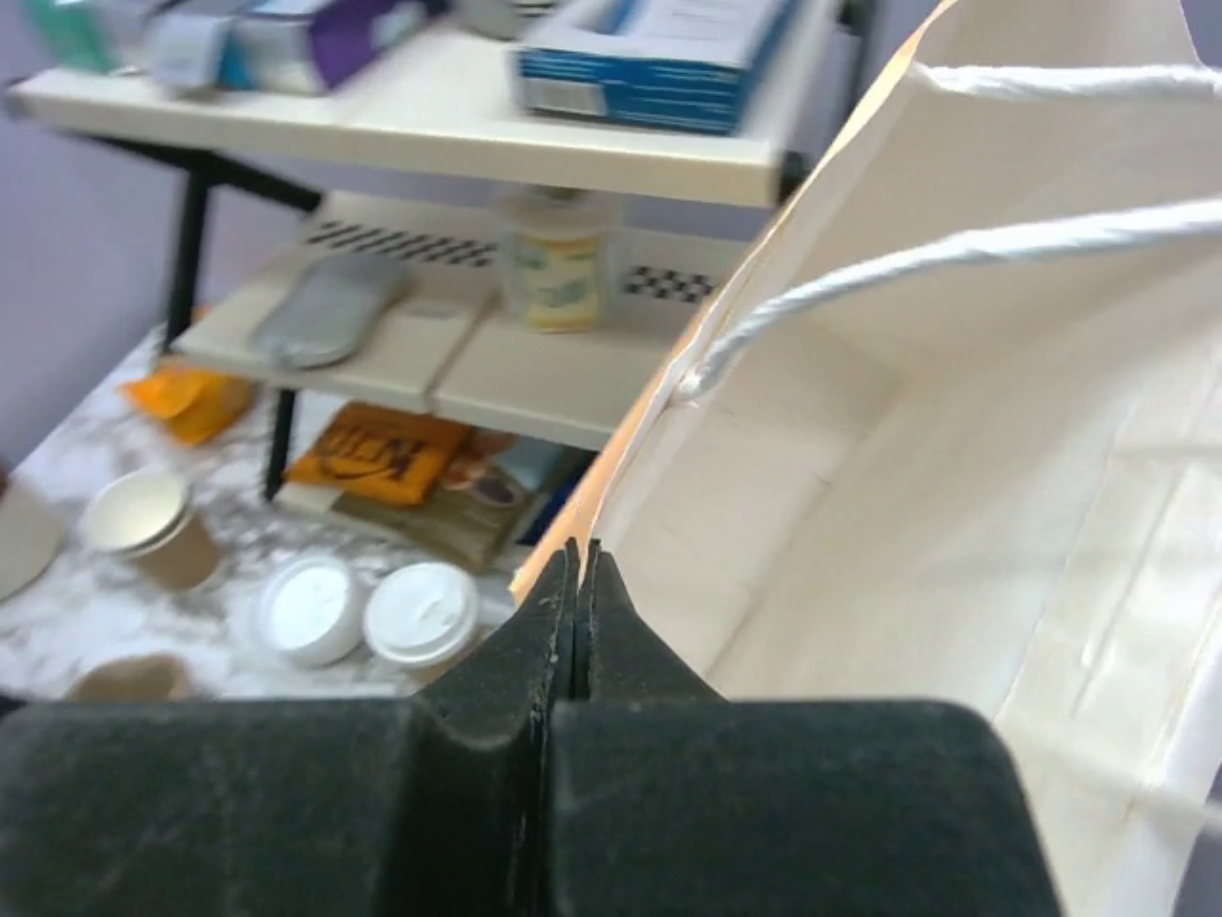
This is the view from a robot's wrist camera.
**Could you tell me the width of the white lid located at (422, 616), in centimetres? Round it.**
9 centimetres.

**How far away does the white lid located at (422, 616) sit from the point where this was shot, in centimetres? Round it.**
58 centimetres.

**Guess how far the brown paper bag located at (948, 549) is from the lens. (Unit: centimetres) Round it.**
27 centimetres.

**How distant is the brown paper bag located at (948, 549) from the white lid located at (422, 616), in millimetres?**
417 millimetres.

